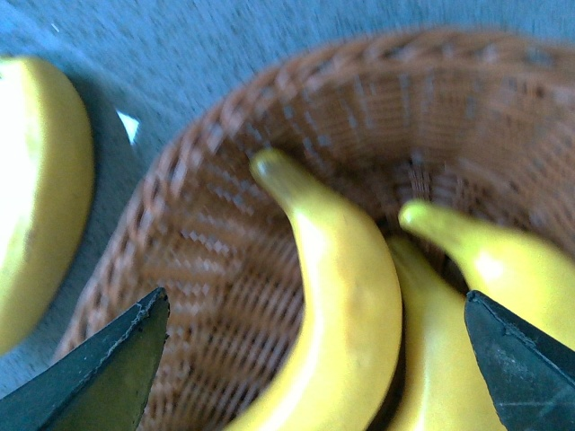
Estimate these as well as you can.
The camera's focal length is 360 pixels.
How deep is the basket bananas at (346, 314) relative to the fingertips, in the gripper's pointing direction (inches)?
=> about 0.8 in
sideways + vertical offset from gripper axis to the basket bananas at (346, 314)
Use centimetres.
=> 1.3 cm to the right, 2.5 cm down
